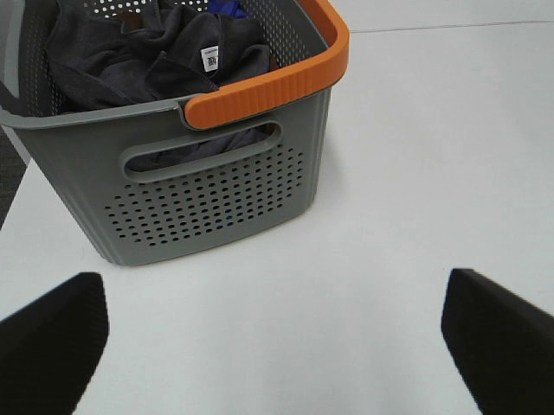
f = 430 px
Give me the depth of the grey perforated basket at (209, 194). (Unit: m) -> 0.352m
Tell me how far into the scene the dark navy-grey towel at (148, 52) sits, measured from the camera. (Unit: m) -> 0.508m
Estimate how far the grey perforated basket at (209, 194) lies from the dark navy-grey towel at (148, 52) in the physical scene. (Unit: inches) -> 9.7in
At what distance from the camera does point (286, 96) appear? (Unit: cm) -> 29.8cm
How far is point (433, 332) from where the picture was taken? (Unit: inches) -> 14.4in
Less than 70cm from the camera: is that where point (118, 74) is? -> Yes
